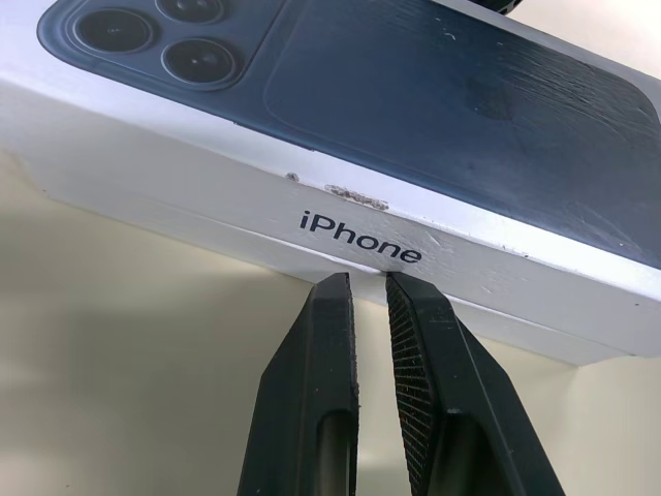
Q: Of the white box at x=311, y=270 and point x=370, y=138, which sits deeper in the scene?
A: The white box at x=311, y=270
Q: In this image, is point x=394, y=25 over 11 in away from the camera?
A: Nope
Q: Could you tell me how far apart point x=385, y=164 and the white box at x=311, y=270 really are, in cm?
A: 3.8 cm
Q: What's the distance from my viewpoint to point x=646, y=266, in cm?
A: 9.3 cm
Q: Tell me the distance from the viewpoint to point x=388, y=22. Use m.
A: 0.114 m
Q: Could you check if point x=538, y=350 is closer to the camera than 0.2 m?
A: Yep
